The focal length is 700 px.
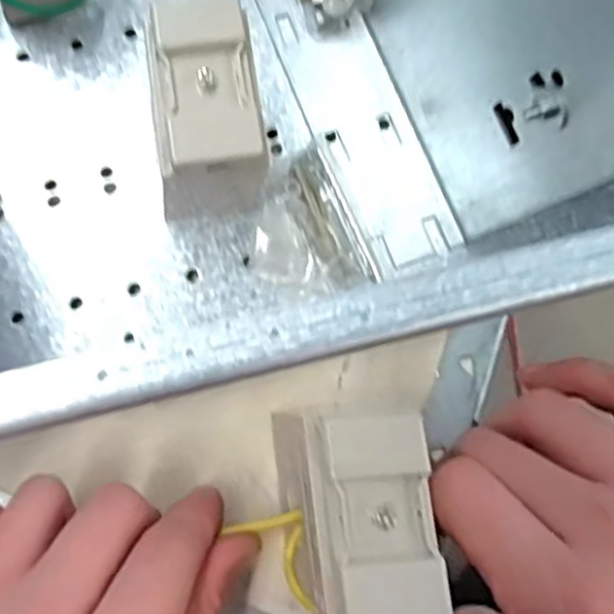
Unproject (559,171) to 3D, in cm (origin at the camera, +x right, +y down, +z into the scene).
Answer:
(7.9, -4.5, 24.2)

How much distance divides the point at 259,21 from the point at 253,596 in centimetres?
24.2

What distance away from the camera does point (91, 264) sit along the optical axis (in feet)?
0.950

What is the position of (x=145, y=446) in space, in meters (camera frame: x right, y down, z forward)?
(-0.066, 0.056, 0.290)

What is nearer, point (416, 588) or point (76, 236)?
point (416, 588)

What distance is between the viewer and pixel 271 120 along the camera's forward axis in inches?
12.17

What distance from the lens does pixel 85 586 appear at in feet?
0.685

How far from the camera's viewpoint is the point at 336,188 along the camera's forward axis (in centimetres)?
30.6

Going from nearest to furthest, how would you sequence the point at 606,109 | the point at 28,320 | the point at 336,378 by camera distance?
the point at 606,109
the point at 28,320
the point at 336,378

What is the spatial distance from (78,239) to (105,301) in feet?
0.097

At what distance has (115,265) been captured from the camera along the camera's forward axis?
292 mm

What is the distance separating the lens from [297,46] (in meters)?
0.315

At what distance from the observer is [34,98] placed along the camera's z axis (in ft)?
0.954

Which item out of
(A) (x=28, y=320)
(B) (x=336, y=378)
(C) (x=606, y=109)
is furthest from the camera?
(B) (x=336, y=378)

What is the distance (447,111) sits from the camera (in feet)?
1.037

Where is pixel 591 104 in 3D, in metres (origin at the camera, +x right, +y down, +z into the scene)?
(0.080, -0.060, 0.217)

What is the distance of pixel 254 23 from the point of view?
311 mm

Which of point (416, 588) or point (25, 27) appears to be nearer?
point (416, 588)

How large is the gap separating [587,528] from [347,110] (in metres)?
0.182

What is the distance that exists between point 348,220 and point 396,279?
32 millimetres

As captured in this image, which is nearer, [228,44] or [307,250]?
[228,44]

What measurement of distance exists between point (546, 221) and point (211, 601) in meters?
0.209
